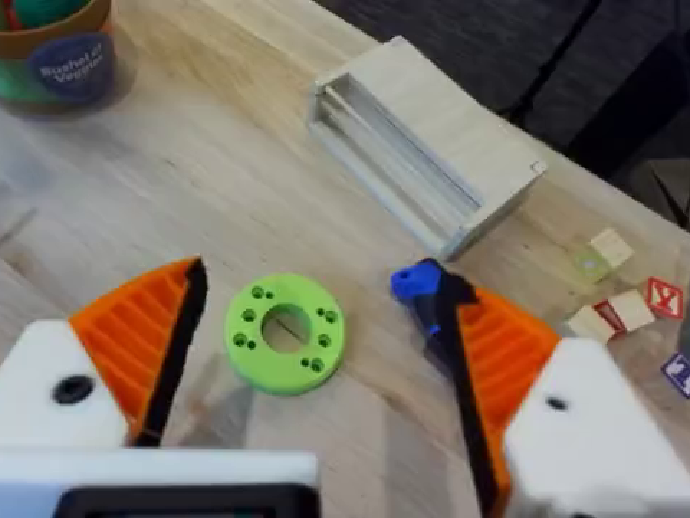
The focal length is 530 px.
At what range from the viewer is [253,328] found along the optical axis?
37.2 centimetres

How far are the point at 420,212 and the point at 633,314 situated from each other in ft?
0.602

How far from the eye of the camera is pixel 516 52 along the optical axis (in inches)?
77.13

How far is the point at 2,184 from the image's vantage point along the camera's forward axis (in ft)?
1.317

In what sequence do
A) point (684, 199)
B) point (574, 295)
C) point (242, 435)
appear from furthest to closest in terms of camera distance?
point (684, 199)
point (574, 295)
point (242, 435)

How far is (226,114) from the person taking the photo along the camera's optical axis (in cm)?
47.7

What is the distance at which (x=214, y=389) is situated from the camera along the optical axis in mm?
367

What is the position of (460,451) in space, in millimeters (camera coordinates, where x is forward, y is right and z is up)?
(384, 82, -137)

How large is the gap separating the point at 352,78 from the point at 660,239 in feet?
1.058

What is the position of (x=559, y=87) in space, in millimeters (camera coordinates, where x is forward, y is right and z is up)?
(1921, 762, 614)

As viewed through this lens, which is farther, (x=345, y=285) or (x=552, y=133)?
(x=552, y=133)

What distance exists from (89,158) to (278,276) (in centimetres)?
19.4

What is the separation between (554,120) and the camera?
1.840 meters

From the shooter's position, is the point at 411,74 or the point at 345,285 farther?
the point at 411,74

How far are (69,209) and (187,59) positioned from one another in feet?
0.628

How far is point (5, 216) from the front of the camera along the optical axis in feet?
1.281

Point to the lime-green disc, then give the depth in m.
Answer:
[285,331], 0.395 m

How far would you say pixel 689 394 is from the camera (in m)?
0.408
